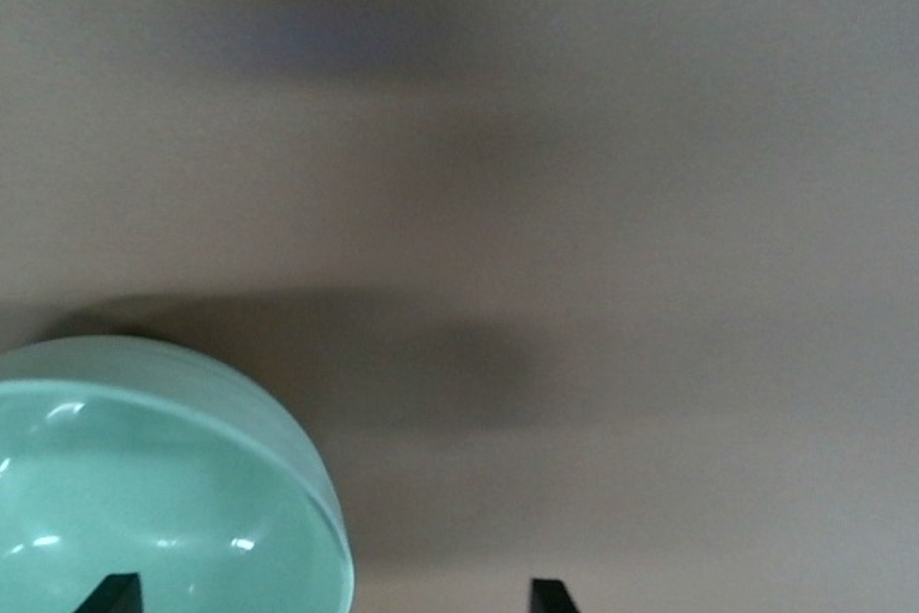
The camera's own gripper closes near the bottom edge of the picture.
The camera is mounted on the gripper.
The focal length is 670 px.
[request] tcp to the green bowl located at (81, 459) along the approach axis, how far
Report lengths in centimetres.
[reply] Approximately 5.6 centimetres
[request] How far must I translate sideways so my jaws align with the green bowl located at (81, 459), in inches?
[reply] 3.5 inches left
